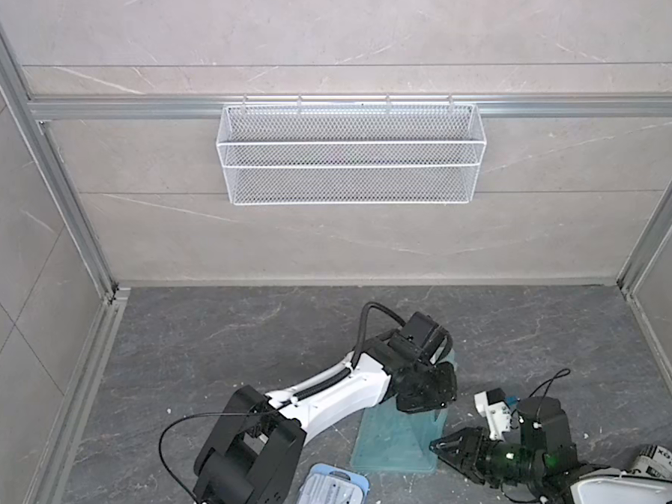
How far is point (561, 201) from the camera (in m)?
1.107
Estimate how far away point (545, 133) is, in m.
0.995
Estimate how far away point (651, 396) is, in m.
1.052
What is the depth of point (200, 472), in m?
0.601
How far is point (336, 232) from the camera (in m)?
1.169
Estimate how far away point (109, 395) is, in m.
1.056
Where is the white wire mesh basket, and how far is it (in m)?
(428, 162), 0.901 m
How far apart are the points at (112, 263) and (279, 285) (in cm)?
38.2
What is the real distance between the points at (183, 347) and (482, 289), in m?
0.664
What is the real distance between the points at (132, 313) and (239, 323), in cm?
23.7
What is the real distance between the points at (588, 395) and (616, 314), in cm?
24.3
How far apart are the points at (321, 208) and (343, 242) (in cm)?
10.3
